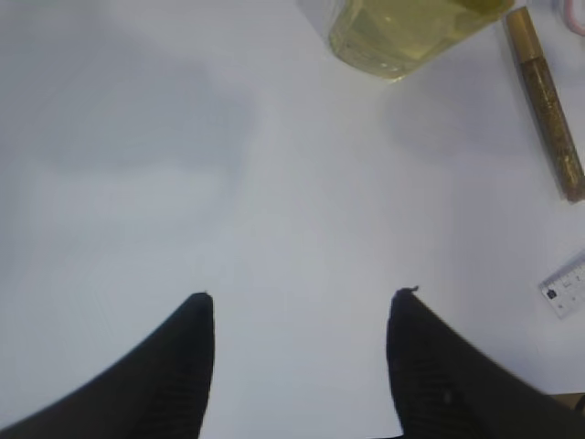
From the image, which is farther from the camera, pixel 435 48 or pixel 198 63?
pixel 198 63

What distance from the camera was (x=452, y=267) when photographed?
0.997ft

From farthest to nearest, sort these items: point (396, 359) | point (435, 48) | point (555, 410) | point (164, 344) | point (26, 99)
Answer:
1. point (26, 99)
2. point (435, 48)
3. point (396, 359)
4. point (164, 344)
5. point (555, 410)

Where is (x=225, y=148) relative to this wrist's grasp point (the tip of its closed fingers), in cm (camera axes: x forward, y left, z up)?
(16.5, 4.5, 6.8)

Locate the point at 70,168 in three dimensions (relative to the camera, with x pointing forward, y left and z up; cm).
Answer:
(28.1, 13.8, 2.3)

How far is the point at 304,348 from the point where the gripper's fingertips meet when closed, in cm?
19.4

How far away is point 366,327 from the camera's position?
304mm

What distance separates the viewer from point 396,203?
0.297 meters

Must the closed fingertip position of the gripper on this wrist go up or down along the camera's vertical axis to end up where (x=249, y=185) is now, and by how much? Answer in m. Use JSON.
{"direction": "up", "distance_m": 0.045}

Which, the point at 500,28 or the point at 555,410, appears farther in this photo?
the point at 500,28

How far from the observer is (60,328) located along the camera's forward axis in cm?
29.0

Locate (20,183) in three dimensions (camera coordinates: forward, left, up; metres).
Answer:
(0.280, 0.168, 0.013)

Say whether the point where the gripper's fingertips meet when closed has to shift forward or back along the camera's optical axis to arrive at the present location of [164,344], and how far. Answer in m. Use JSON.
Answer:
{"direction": "back", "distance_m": 0.031}

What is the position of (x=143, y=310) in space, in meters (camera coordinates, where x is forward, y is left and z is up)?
(0.293, 0.097, -0.068)

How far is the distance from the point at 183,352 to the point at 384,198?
224 mm

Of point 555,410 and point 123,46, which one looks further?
point 123,46

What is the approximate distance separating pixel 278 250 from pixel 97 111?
0.142m

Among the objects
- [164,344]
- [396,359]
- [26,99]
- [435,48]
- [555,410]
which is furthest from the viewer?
[26,99]

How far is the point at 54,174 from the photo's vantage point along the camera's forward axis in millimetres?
280

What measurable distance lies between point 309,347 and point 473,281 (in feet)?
0.393

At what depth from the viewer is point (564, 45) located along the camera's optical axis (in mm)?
294

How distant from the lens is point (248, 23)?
10.98 inches

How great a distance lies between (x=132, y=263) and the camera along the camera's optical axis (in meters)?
0.289

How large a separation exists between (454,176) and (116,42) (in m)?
0.229

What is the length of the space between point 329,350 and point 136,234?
14.8 centimetres

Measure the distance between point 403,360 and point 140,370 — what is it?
0.058m

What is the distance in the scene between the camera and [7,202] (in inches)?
11.03
